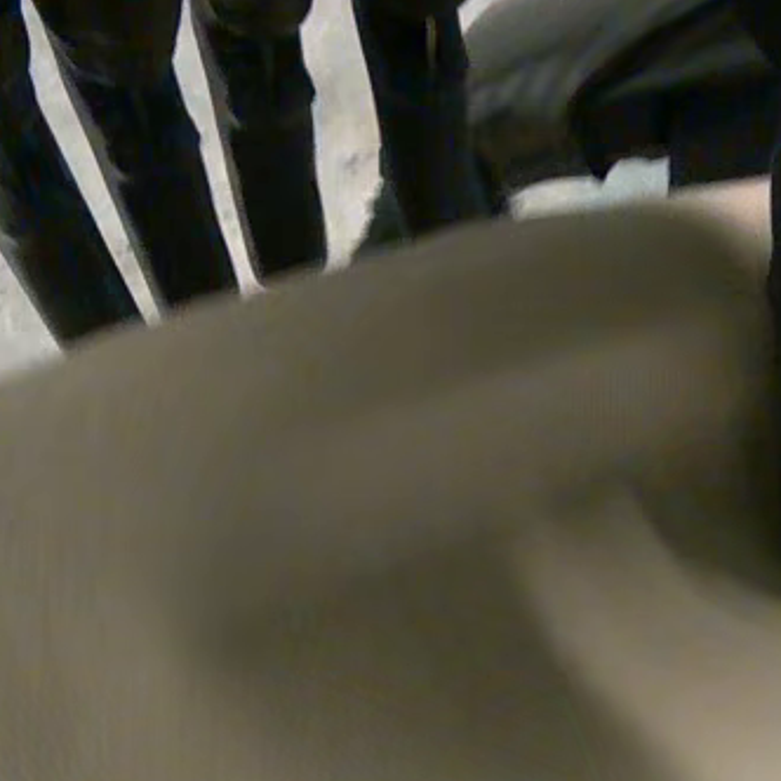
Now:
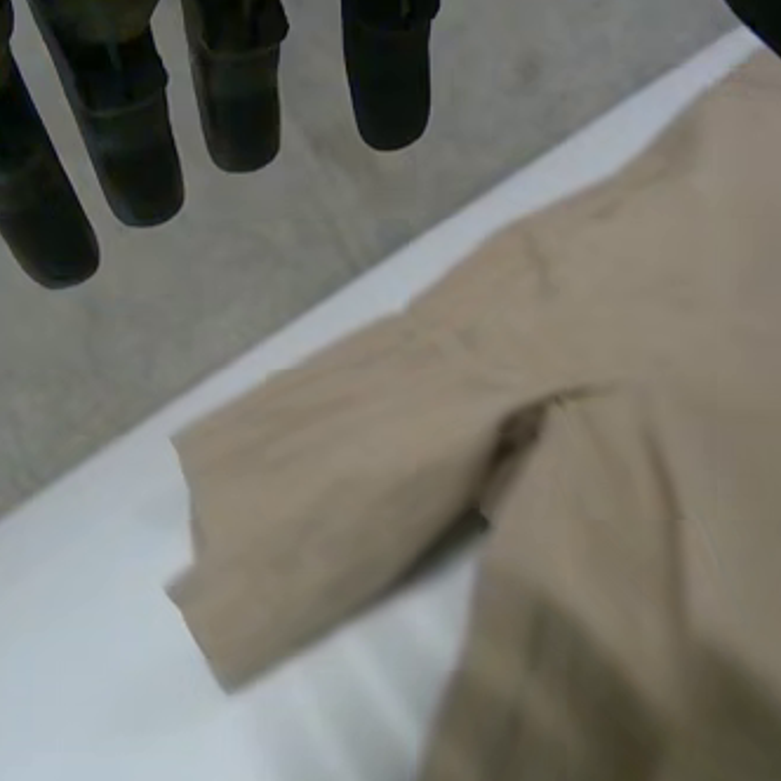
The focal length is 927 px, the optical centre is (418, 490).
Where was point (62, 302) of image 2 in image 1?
out of view
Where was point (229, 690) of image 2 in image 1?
out of view
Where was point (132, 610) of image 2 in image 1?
out of view
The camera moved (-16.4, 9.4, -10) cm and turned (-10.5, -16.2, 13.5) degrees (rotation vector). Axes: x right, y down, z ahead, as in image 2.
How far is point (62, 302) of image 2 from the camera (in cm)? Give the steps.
Match in image 1: out of view, so can't triangulate
Estimated depth ≈ 70.7 cm
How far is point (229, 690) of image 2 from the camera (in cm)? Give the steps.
Match in image 1: out of view, so can't triangulate
Estimated depth ≈ 37.0 cm
